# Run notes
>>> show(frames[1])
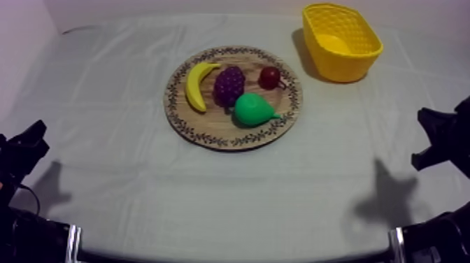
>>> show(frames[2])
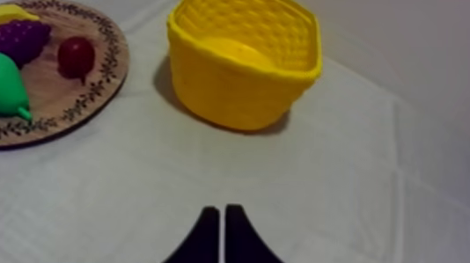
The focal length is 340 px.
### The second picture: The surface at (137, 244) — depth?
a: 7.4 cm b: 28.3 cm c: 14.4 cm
b

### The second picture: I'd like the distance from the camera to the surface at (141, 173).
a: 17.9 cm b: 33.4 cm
b

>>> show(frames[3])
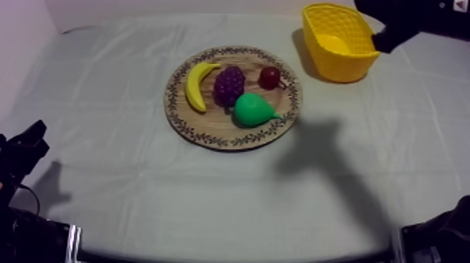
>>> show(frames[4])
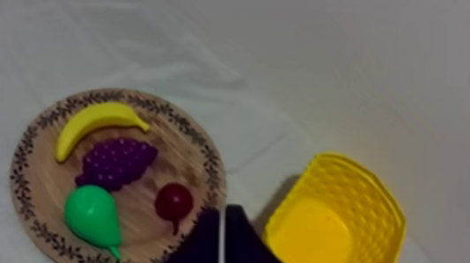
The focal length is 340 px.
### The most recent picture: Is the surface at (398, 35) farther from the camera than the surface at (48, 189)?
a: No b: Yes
b

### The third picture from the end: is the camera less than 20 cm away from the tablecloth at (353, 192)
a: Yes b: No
b

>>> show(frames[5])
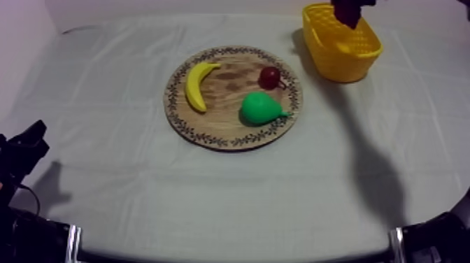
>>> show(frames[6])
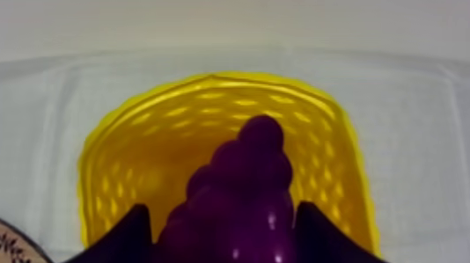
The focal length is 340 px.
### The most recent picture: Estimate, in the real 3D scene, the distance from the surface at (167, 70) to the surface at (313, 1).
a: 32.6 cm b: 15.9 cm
b

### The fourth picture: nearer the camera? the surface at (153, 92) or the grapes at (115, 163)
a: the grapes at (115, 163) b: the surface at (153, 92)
a

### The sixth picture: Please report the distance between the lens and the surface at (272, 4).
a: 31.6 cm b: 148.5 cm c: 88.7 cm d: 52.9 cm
a

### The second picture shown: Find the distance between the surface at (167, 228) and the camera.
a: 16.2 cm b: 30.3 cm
b

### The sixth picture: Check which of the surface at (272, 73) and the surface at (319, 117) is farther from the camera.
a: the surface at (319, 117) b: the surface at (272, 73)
b

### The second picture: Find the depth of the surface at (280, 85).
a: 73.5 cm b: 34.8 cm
b

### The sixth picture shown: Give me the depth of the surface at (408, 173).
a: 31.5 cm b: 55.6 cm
a

